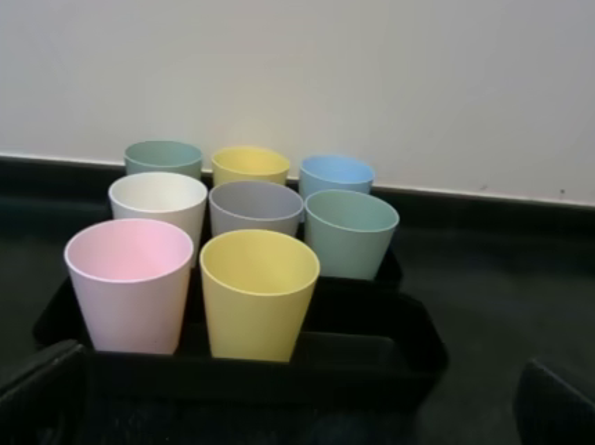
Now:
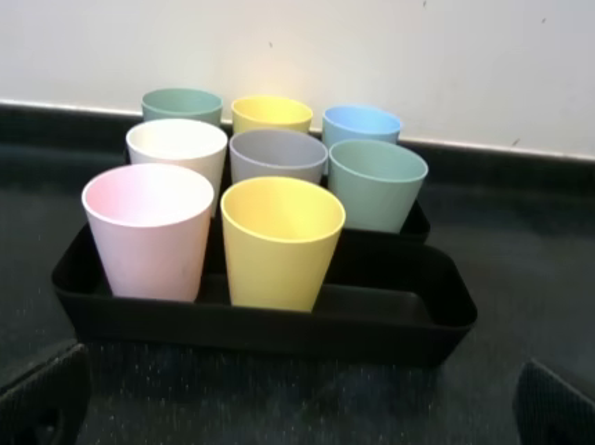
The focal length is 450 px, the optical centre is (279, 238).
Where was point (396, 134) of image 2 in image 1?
[369, 183]
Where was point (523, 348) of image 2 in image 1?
[495, 391]
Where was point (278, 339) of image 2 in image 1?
[257, 389]
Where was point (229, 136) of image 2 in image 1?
[208, 188]
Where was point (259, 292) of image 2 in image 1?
[238, 344]
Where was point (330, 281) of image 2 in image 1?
[307, 329]
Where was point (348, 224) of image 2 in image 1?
[323, 274]
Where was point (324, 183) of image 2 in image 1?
[300, 233]
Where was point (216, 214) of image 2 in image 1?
[196, 267]
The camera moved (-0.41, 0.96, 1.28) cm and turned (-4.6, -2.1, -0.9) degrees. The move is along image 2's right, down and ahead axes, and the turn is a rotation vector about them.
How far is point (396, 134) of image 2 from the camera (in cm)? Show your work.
In image 1: (369, 183)
Lens distortion: small
Without the rotation = (369, 183) rotated by (4.6, 2.1, 0.9) degrees = (389, 147)
Shift in y = 147 - 134 = 13 px
Pixels from centre = 147 - 238 = -91 px
Depth = (focal length * move down - pixels from centre * move ahead) / shift = (450 * 0.96 - (-91) * 1.28) / 13 = (432 - (-116.48)) / 13 = 548.48 / 13 = 42.2 cm
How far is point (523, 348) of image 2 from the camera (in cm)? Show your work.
In image 1: (495, 391)
Lens distortion: small
Without the rotation = (495, 391) rotated by (4.6, 2.1, 0.9) degrees = (508, 358)
Shift in x = 508 - 523 = -15 px
Pixels from centre = 508 - 279 = 229 px
Depth = (focal length * move right - pixels from centre * move ahead) / shift = (450 * (-0.41) - 229 * 1.28) / (-15) = (-184.5 - 293.12) / (-15) = -477.62 / (-15) = 31.8 cm
